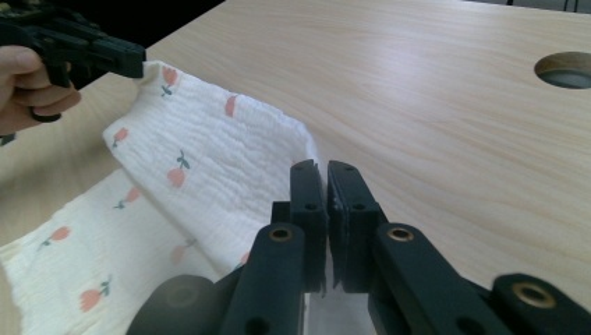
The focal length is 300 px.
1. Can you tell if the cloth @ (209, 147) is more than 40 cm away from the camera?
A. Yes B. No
B
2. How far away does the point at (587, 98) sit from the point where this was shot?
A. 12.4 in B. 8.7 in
B
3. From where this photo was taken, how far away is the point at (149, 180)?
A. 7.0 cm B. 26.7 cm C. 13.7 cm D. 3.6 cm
B
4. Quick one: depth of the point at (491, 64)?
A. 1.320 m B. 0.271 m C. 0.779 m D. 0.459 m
B
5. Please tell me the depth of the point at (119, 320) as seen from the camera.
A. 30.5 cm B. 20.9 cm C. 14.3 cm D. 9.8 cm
B
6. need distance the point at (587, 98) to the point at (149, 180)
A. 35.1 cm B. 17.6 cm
A
